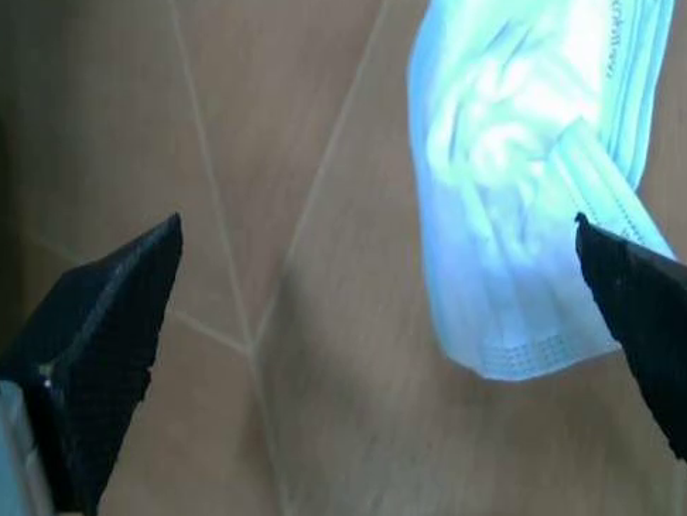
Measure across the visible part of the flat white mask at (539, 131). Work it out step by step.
Actual span ≈ 9.0 cm
Endpoints: (409, 126), (649, 136)
Apparent span = √((649 − 409)² + (136 − 126)²) = 240 px
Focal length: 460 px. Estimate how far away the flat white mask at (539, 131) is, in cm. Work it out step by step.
Depth = focal length × actual span / apparent span = 460 × 9.0 / 240 = 17.2 cm
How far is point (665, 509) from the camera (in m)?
0.139
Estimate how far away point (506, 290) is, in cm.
15.8
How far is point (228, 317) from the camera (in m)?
0.195
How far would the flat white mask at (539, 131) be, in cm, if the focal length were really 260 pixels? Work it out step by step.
Depth = focal length × actual span / apparent span = 260 × 9.0 / 240 = 9.8 cm
